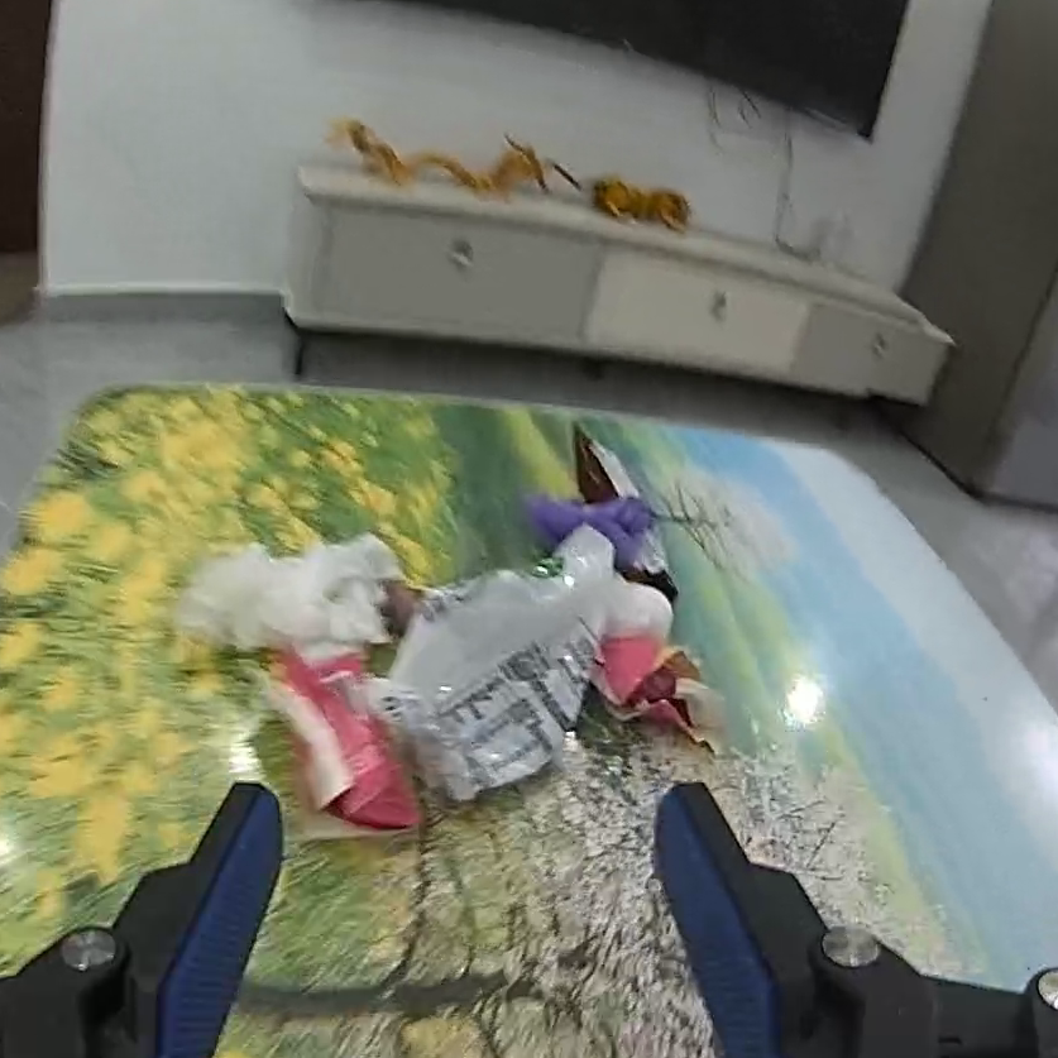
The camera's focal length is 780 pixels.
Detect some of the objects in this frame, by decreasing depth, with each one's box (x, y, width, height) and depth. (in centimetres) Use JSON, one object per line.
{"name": "white tv cabinet", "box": [286, 166, 665, 236], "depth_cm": 144.8}
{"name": "purple plastic bag", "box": [526, 496, 129, 72], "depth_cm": 34.2}
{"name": "red plastic wrapper", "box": [593, 635, 133, 110], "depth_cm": 29.5}
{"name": "clear plastic bag", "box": [380, 527, 290, 274], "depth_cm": 28.2}
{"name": "red plastic wrapper", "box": [269, 648, 152, 184], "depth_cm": 23.7}

